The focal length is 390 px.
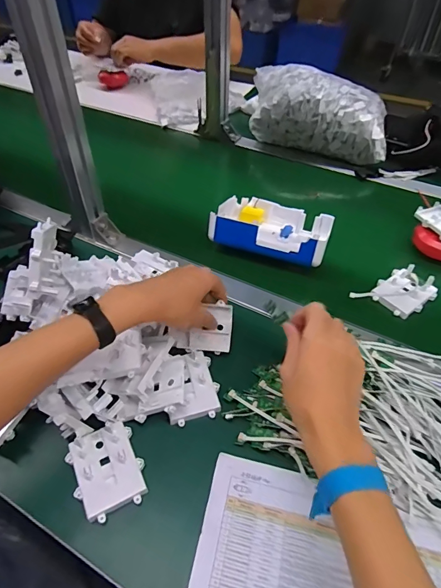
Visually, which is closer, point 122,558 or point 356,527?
point 356,527

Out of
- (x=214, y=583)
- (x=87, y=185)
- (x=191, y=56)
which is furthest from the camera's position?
(x=191, y=56)

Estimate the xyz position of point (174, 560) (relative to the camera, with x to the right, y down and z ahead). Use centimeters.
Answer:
(-4.3, 24.6, 36.5)

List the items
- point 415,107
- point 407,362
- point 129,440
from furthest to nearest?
point 415,107
point 407,362
point 129,440

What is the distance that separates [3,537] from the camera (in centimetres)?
63.2

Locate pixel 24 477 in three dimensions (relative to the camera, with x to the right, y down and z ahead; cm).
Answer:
(-21.4, 20.0, 42.7)

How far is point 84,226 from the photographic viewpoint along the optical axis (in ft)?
2.084

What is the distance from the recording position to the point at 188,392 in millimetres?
465

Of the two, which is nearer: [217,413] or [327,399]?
[327,399]

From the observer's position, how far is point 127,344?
0.454 meters

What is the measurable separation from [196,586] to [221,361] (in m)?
0.230

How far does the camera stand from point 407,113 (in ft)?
3.104

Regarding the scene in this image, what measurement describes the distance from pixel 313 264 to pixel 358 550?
379 mm

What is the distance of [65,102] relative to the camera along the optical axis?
0.508 meters

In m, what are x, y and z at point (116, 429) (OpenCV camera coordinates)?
(-0.114, 0.147, 0.428)

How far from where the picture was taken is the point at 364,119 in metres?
0.785

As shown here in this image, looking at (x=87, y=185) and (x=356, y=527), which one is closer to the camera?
(x=356, y=527)

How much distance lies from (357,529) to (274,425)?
0.488ft

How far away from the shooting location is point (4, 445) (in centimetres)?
42.7

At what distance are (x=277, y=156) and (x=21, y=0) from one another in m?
0.611

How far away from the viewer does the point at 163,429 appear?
442 millimetres

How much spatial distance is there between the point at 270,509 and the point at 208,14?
0.830 meters

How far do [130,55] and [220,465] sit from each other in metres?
1.075
